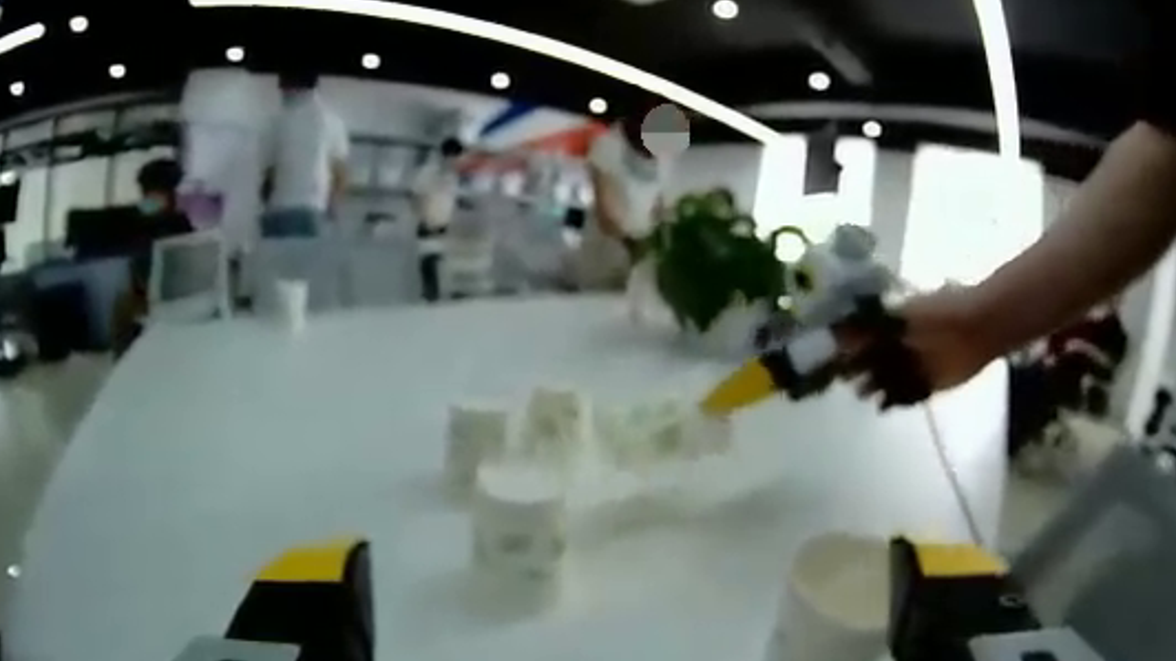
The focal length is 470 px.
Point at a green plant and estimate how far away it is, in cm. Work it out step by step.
Position in the image: (715, 264)
Edge pixels: (656, 230), (775, 297)
Size in pixels = √((775 − 656)² + (297 − 230)²) = 137 px
Physical size ≈ 25.5 cm
Distance from the camera = focal length × physical size / size in pixels = 470 × 25.5 / 137 = 87.5 cm
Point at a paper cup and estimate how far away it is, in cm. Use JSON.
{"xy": [832, 617], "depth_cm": 15.4}
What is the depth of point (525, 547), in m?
0.243
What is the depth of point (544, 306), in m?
1.215
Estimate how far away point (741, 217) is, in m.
0.878
